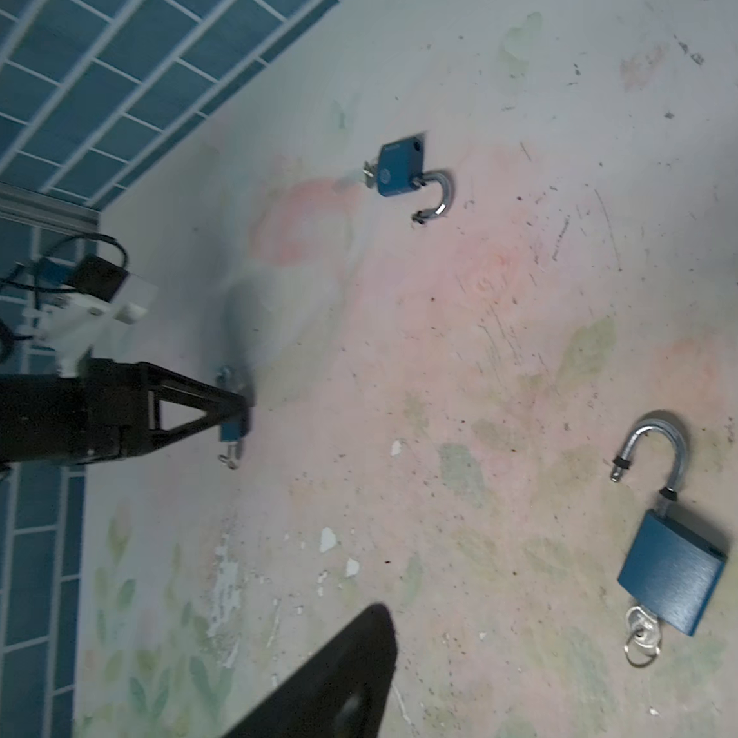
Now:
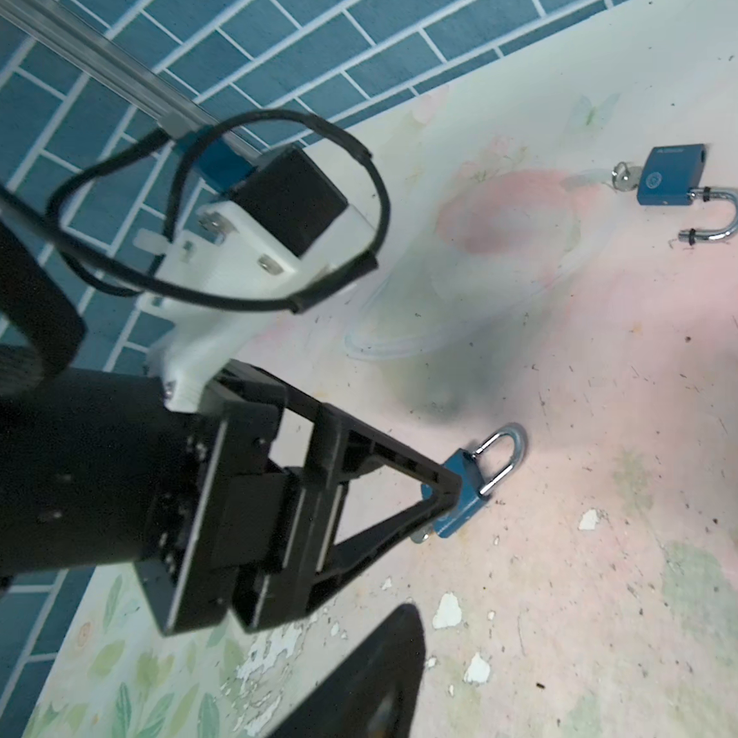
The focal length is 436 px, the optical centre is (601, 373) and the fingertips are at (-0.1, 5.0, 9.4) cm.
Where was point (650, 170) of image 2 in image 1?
[381, 167]
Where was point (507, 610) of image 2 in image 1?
[361, 524]
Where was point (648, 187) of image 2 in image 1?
[383, 183]
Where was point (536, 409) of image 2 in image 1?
[351, 381]
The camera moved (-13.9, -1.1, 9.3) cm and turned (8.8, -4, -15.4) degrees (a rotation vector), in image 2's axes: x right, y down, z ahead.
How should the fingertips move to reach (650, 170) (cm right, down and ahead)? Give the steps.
Match in image 1: (381, 167)
Lens distortion: small
Without the rotation = (381, 167) rotated by (-8.8, 4, 15.4) degrees = (478, 206)
Disparity in x = 478 − 650 = -172 px
Pixels from centre = 478 − 601 = -123 px
Depth = (focal length × move right − pixels from centre × move ahead) ÷ disparity = (436 × (-13.9) − (-123) × 9.3) ÷ (-172) = (-6060.4 − (-1143.9)) ÷ (-172) = -4916.5 ÷ (-172) = 28.6 cm
Right of the camera ≈ 3.2 cm
Down from the camera ≈ -12.5 cm
Offset = (right, down, depth) − fingertips = (3.2, -12.5, 28.6) − (-0.1, 5.0, 9.4) = (3.3, -17.5, 19.2) cm
Is that point where the fingertips would close? no
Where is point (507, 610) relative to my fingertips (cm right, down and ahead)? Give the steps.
Match in image 1: (361, 524)
Lens distortion: small
Without the rotation = (361, 524) rotated by (-8.8, 4, 15.4) degrees = (347, 527)
Disparity in x = 347 − 507 = -160 px
Pixels from centre = 347 − 601 = -254 px
Depth = (focal length × move right − pixels from centre × move ahead) ÷ disparity = (436 × (-13.9) − (-254) × 9.3) ÷ (-160) = (-6060.4 − (-2362.2)) ÷ (-160) = -3698.2 ÷ (-160) = 23.1 cm
Right of the camera ≈ -5.0 cm
Down from the camera ≈ 11.7 cm
Offset = (right, down, depth) − fingertips = (-5.0, 11.7, 23.1) − (-0.1, 5.0, 9.4) = (-4.9, 6.7, 13.7) cm
Is that point where the fingertips would close? no
